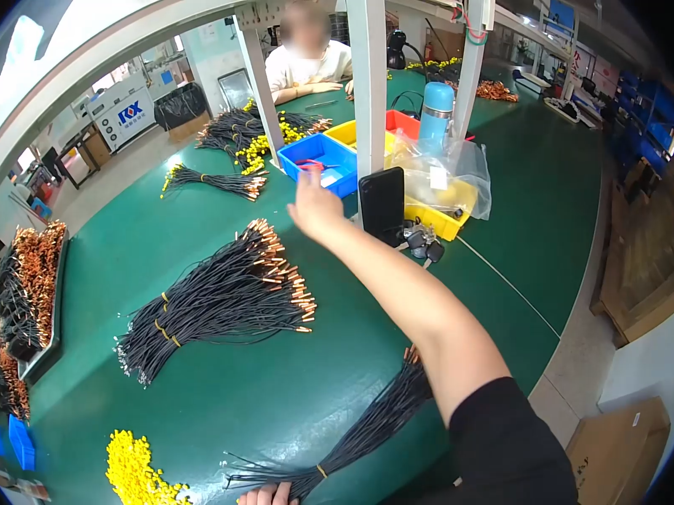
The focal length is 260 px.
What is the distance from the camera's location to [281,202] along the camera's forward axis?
58.7 cm

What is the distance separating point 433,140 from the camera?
48.1 cm

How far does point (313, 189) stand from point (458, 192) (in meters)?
0.320

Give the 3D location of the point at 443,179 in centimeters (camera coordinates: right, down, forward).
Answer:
(21.6, -14.8, 47.6)

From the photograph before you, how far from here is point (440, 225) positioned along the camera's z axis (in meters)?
0.462

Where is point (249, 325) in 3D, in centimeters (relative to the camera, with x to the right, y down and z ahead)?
(-14.8, 12.3, 40.7)

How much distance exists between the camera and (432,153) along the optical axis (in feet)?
1.608

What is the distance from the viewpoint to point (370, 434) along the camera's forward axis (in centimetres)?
28.5

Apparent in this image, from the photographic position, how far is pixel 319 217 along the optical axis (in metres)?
0.364

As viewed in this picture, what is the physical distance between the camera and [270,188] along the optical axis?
0.612 metres

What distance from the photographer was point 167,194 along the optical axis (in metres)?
0.662

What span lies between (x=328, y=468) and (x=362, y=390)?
132mm

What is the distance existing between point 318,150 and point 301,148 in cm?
5.5

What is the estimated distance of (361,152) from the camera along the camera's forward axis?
0.354 m

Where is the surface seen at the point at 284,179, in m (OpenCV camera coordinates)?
(-0.131, -0.185, 0.626)
